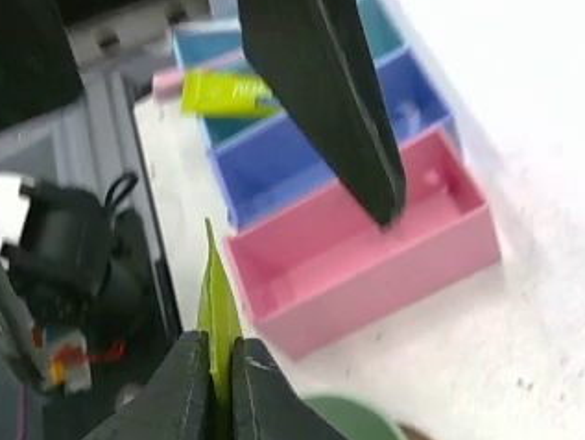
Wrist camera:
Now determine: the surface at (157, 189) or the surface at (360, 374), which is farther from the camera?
the surface at (157, 189)
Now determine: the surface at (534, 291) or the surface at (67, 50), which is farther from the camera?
the surface at (534, 291)
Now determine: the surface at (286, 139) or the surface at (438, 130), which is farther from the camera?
the surface at (286, 139)
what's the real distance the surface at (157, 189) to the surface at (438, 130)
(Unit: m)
0.279 metres
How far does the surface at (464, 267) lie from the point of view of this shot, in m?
0.501 metres
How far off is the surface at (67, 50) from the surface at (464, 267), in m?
0.372 metres
